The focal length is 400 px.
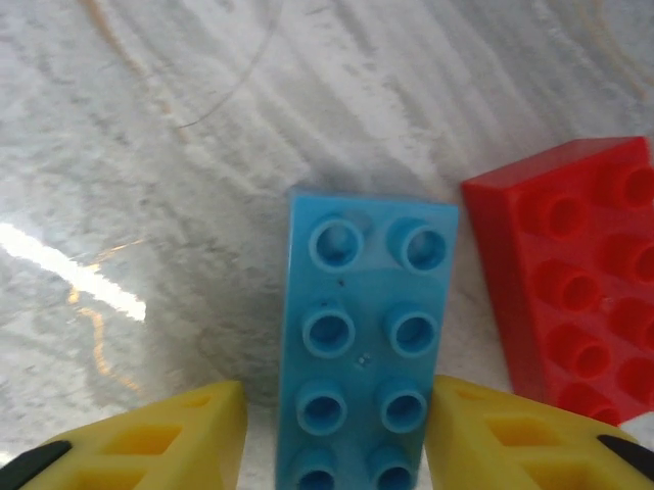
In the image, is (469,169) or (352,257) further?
(469,169)

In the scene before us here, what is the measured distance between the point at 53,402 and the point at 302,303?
0.214ft

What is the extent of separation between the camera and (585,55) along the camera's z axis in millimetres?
91

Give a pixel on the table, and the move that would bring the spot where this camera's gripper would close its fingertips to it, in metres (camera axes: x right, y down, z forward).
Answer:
(153,153), offset (-0.037, -0.054, -0.011)

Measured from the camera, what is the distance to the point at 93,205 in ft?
0.271

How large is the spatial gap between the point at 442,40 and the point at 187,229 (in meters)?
0.069

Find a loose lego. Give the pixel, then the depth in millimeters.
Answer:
(363, 357), 79 millimeters

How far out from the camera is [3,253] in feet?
0.269

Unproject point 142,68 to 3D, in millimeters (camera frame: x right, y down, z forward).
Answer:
(-37, -35, 79)

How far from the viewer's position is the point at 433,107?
8.9 cm

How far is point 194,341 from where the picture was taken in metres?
0.092

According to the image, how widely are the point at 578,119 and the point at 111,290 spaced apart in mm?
115

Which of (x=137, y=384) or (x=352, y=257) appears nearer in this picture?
(x=352, y=257)

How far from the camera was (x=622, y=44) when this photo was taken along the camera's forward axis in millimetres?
92

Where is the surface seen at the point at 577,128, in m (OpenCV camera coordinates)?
(0.060, -0.028, 0.095)

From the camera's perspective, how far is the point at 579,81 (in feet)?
0.303

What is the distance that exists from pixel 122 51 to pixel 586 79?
10.2 centimetres

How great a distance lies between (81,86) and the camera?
0.078m

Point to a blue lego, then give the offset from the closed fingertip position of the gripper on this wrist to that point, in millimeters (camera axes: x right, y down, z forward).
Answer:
(363,337), offset (6, -17, -16)
